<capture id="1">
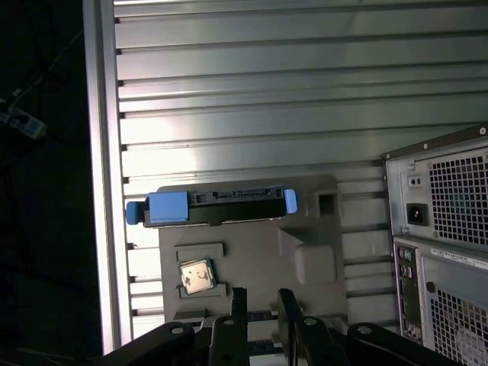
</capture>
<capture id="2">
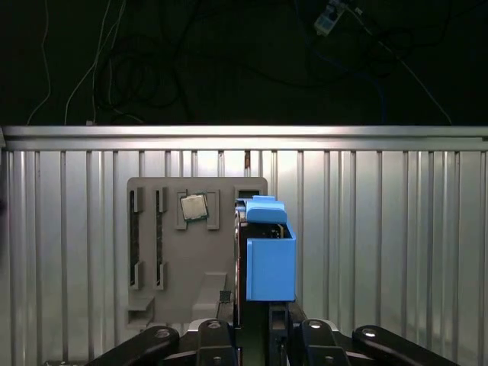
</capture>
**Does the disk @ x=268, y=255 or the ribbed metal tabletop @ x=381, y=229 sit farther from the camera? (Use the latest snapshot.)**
the ribbed metal tabletop

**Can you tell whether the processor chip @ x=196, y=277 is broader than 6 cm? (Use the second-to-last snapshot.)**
No.

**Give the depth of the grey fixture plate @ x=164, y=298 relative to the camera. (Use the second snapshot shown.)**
Looks like 45 cm.

